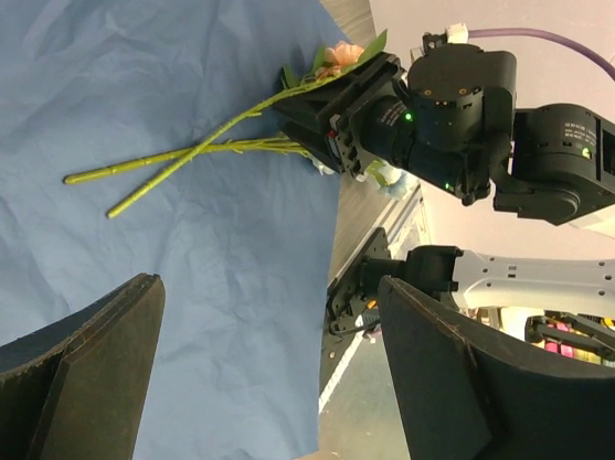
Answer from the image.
**Question:** left or right to line up w/ the sheet at (69, 66)?
**Answer:** Left

**Question:** How far does the hand need to go straight ahead to be even with the sheet at (69, 66)? No need to be exact.
**Answer:** 20 centimetres

